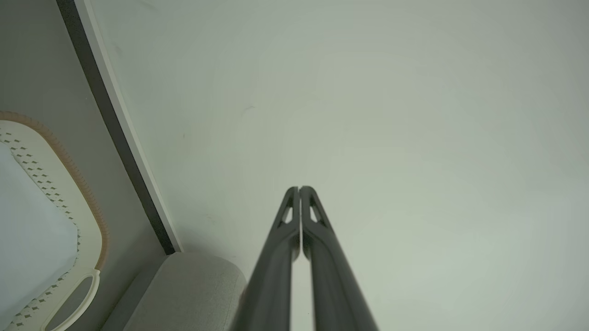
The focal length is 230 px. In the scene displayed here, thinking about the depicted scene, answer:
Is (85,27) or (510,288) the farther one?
(510,288)

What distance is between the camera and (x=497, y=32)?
43.5 cm

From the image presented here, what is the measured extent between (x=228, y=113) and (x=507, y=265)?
1.109 m

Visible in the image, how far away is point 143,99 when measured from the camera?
53.1 cm

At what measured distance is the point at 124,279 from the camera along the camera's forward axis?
63.4 cm

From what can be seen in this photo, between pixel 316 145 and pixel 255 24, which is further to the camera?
pixel 316 145

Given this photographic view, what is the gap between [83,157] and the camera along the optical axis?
50.3 centimetres

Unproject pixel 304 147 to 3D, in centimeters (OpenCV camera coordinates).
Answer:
(2.5, -7.3, 59.0)

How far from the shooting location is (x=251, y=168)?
0.629 metres

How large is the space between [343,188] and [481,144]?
372 mm

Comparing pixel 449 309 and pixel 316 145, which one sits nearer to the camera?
pixel 316 145

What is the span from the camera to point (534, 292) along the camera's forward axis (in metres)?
0.890

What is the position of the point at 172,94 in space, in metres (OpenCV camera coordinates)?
(-0.289, -0.193, 0.523)

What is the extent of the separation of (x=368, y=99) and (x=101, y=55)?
1.974 feet

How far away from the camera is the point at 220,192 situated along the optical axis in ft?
2.224

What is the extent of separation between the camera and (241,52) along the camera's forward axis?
47.2 cm

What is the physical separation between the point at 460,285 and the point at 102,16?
140.3 cm
